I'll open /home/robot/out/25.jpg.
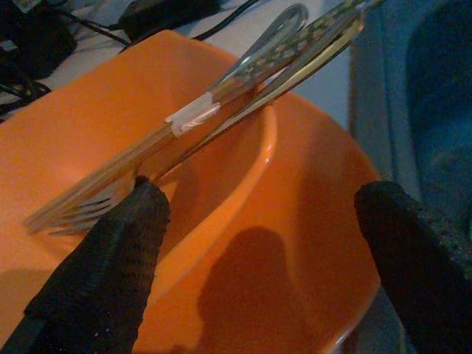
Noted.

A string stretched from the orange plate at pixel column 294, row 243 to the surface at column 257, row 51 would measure 8.2 centimeters.
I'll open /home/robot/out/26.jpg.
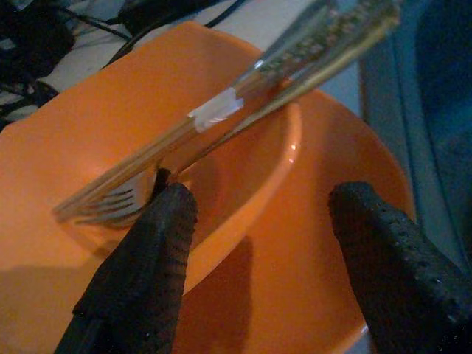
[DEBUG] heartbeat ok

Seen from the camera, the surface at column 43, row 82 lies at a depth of 35.7 centimeters.
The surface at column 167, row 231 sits 7.2 centimeters from the camera.
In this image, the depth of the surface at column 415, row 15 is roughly 22.5 centimeters.
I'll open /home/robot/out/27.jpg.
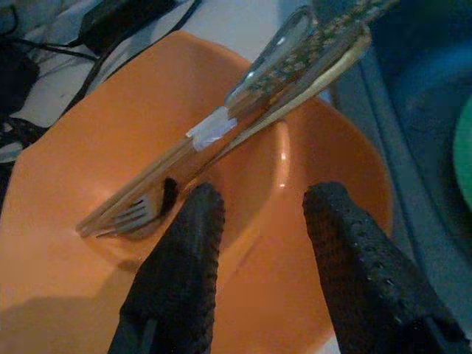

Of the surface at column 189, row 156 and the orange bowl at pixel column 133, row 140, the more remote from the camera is the orange bowl at pixel column 133, row 140.
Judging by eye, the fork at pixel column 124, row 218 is 19.2 centimeters from the camera.
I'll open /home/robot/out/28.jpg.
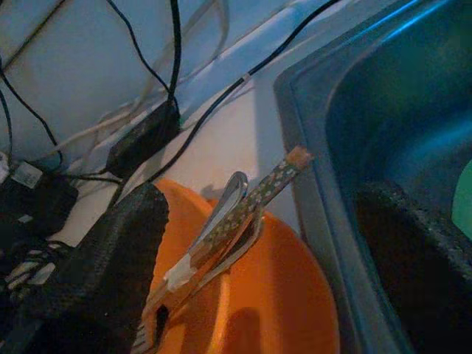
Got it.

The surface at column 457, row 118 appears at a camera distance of 32.6 centimeters.
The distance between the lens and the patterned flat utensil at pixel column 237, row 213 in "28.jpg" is 13.0 centimeters.
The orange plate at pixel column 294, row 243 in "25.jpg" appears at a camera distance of 12.8 centimeters.
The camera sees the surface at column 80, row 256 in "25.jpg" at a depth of 6.4 centimeters.
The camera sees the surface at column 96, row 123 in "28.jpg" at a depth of 45.6 centimeters.
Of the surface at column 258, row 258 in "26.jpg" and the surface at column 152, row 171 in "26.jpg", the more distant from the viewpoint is the surface at column 152, row 171 in "26.jpg".
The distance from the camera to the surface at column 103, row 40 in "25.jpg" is 42.9 centimeters.
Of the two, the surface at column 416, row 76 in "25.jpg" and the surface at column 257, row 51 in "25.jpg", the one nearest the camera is the surface at column 257, row 51 in "25.jpg".
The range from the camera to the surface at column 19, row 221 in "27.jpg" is 18.9 centimeters.
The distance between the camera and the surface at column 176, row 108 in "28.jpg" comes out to 41.5 centimeters.
